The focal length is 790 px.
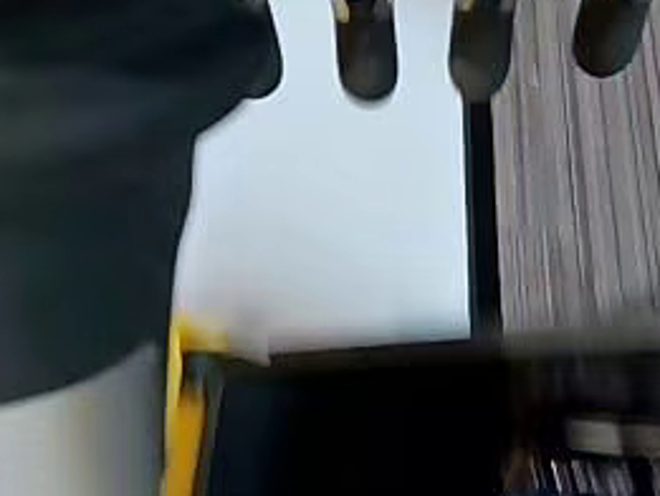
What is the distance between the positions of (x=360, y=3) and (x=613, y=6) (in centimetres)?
5.5

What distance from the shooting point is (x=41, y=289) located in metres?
0.06

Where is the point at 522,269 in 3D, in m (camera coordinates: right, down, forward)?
(0.175, 0.019, 0.714)

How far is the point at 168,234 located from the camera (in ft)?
0.21

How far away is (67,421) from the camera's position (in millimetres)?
66

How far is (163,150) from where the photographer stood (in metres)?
0.06

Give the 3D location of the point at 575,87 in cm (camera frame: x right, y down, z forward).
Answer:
(22.8, -14.9, 73.0)

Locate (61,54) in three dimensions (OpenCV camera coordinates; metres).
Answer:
(-0.016, -0.012, 0.048)

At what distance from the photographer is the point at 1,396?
0.203 ft

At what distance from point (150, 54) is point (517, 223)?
2.306 feet

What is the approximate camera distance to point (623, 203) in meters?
0.67

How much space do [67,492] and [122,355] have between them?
0.047 feet

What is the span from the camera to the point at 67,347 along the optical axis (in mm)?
62

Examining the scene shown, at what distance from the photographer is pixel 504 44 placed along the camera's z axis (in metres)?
0.18

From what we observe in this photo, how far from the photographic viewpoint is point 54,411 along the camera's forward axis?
6.5 cm
